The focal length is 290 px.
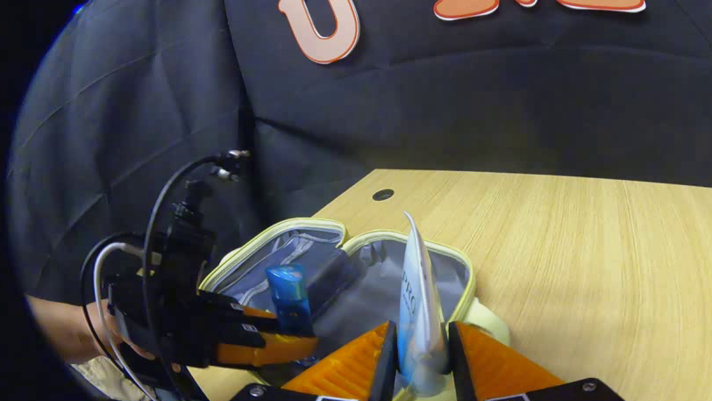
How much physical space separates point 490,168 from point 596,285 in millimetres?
383

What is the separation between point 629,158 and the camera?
1.071 ft

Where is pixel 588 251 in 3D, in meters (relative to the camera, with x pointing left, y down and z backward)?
(-0.332, 0.086, -0.300)

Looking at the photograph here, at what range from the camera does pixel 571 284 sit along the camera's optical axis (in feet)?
0.89

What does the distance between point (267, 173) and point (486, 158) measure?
2.491 ft

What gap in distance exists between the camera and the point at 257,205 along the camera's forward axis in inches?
39.78

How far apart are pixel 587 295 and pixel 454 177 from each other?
436 millimetres

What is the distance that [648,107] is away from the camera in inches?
9.51

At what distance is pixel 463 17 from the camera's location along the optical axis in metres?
0.37

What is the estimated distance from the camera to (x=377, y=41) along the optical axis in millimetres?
512

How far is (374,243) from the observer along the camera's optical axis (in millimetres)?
429

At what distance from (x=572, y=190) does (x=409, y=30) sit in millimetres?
483

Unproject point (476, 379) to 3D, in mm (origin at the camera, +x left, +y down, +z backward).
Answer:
(-38, 72, -73)

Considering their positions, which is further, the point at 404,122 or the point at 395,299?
the point at 404,122

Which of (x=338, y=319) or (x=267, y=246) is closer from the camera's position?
(x=338, y=319)

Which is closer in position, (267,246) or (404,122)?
(267,246)

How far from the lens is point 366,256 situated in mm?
431

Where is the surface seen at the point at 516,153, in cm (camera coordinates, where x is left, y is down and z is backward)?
(-32.1, -11.1, -50.1)

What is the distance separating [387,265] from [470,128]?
353mm

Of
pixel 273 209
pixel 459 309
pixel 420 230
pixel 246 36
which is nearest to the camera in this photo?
pixel 459 309

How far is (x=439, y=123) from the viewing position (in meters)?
0.57

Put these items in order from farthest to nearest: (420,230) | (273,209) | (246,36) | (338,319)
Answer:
(273,209)
(246,36)
(420,230)
(338,319)

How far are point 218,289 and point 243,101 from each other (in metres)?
0.69
